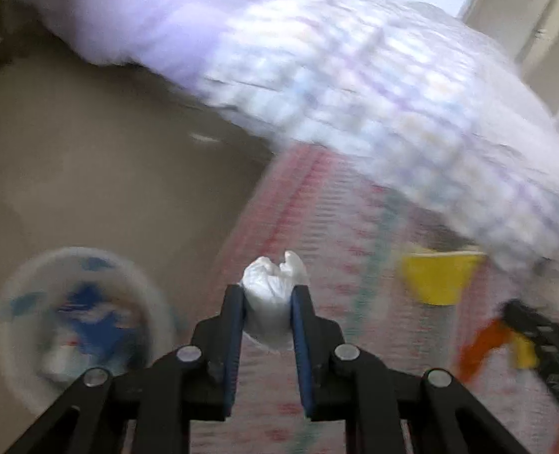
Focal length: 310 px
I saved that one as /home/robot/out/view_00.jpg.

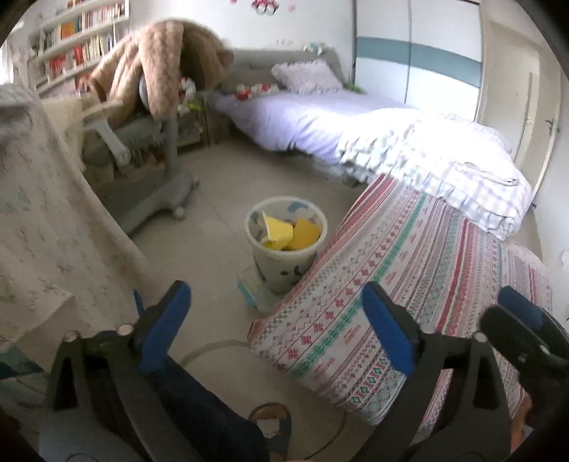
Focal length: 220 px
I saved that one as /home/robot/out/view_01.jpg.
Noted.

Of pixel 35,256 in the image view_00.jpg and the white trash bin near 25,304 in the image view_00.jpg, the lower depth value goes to the white trash bin near 25,304 in the image view_00.jpg.
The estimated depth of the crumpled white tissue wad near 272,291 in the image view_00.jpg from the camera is 0.127 meters.
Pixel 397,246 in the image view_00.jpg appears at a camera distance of 0.362 meters.
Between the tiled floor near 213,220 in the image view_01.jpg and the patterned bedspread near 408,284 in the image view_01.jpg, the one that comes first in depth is the patterned bedspread.
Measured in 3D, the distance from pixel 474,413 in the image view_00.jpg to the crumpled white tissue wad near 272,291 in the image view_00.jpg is 0.092 meters.
